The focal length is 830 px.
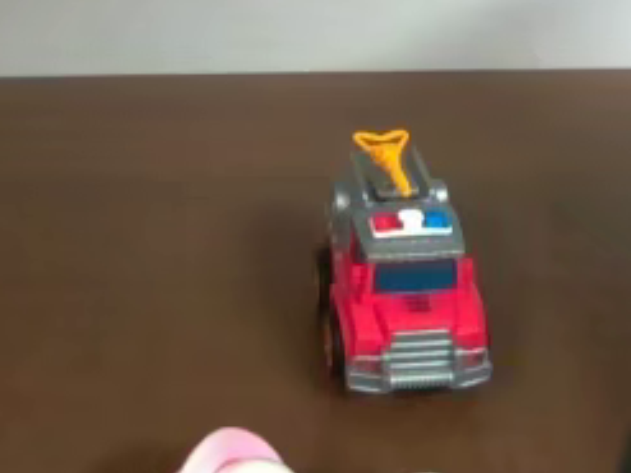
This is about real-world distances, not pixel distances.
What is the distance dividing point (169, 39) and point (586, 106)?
29.8 centimetres

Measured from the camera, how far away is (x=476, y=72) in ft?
2.02

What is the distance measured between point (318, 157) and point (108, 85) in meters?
0.20

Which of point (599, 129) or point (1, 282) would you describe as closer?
point (1, 282)

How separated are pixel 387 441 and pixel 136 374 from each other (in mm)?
109

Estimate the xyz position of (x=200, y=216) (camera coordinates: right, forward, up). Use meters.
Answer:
(-0.065, 0.460, 0.012)

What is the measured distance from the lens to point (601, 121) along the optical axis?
1.807 feet

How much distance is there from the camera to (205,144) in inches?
20.83

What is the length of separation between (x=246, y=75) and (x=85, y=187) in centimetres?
18.3

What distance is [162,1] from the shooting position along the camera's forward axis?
0.59m

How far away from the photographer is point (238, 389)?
349 mm

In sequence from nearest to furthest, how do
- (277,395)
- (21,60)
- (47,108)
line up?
(277,395)
(47,108)
(21,60)

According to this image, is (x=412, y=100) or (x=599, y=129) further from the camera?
(x=412, y=100)

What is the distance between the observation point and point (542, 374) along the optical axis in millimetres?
359

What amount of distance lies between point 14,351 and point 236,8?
0.33 metres

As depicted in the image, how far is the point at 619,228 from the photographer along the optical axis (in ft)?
1.47

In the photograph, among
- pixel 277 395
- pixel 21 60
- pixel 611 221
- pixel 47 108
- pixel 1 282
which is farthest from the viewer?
pixel 21 60

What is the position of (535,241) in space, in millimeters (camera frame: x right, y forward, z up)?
(111, 438, -2)

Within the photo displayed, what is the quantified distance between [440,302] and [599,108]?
29.1 cm

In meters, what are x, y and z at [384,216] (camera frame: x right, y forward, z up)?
(0.027, 0.341, 0.009)

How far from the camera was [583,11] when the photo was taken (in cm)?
60.0

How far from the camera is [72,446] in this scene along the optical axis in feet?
1.06

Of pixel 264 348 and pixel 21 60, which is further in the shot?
pixel 21 60
